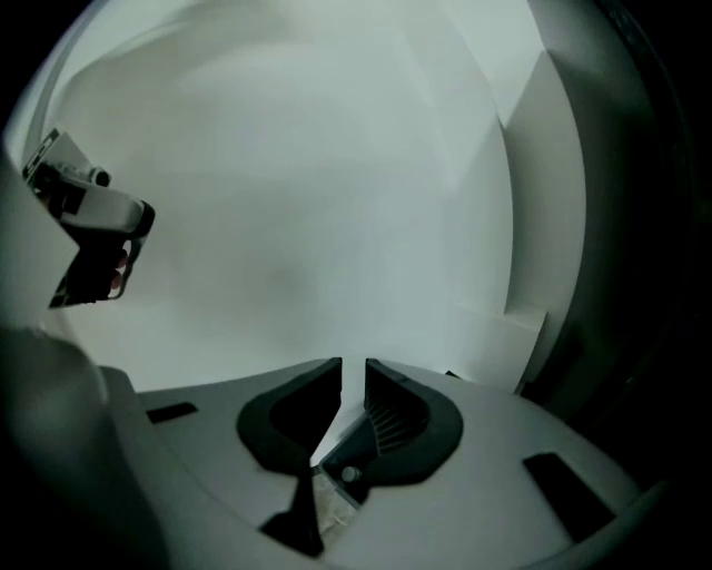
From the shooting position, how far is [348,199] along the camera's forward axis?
0.26 m

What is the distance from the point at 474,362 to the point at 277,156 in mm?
723

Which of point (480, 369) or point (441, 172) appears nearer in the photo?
point (441, 172)

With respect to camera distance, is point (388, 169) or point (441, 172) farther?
point (441, 172)

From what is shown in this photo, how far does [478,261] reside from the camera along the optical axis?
1.238ft

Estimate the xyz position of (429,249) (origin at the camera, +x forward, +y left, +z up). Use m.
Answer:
(0.373, -0.176, 0.070)

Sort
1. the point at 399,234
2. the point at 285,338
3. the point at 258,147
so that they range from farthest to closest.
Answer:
the point at 399,234 → the point at 285,338 → the point at 258,147

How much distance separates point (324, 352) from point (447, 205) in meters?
0.45

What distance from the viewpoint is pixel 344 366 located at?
12.42 inches

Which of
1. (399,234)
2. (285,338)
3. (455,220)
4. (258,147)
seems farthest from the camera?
(455,220)

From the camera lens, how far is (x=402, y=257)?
33.3 cm

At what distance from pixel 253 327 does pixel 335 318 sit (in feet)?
0.44

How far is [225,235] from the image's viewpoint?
18.3 cm

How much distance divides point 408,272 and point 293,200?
0.858ft

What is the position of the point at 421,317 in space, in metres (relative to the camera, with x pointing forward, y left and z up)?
(0.404, -0.167, -0.098)

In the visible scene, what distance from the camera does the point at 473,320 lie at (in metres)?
0.43

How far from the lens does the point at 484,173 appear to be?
288 mm

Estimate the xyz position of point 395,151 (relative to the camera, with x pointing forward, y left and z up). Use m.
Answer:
(0.278, -0.079, 0.250)

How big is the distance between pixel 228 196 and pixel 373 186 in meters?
0.23

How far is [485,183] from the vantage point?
29.7 centimetres

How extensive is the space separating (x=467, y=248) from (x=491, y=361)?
0.35 meters

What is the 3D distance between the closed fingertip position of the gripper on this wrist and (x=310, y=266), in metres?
0.17

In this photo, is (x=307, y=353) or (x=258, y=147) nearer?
(x=258, y=147)

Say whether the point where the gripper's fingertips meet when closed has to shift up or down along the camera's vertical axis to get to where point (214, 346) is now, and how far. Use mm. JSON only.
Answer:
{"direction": "down", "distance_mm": 47}

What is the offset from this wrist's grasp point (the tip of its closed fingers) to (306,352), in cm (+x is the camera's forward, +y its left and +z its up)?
(16.3, 7.7, -7.3)

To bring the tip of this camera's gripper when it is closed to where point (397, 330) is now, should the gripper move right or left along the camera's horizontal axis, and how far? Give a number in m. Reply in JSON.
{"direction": "right", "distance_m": 0.105}

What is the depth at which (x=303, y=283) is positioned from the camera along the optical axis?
0.25 meters
